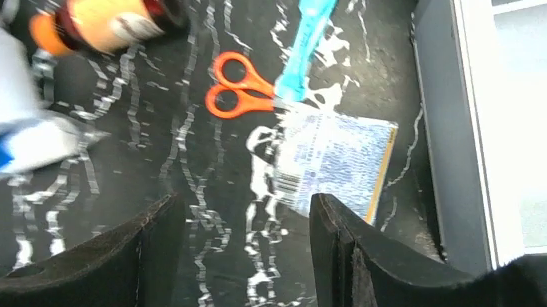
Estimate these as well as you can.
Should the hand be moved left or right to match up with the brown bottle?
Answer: left
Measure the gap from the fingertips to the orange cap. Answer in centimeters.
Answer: 21.1 cm
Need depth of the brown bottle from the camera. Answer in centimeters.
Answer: 24.3 cm
